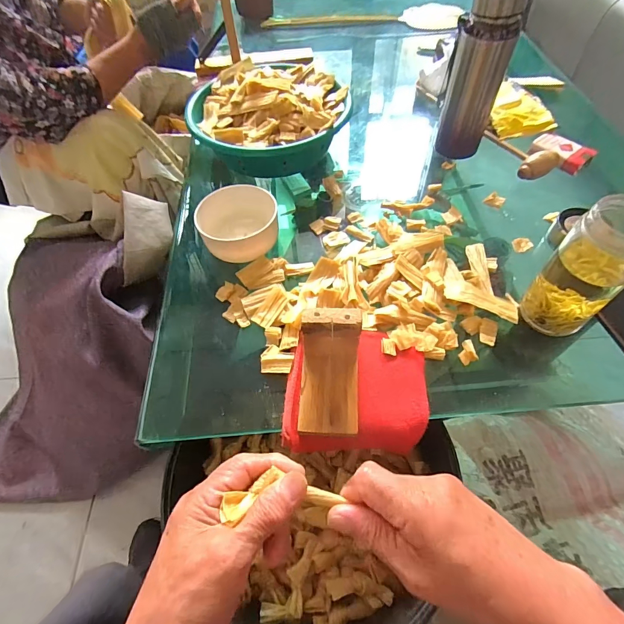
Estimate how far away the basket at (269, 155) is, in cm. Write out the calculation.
Edge pixels: (185, 104), (348, 120)
Actual size ≈ 27.3 cm
Size in the image = √((348 − 185)² + (120 − 104)²) = 164 px
Focal length ≈ 360 px
Depth = focal length × actual size ÷ size in the image = 360 × 27.3 ÷ 164 = 59.9 cm
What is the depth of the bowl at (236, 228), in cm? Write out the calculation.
Edge pixels: (194, 222), (278, 222)
Actual size ≈ 11.3 cm
Size in the image = 278 − 194 = 84 px
Depth = focal length × actual size ÷ size in the image = 360 × 11.3 ÷ 84 = 48.4 cm
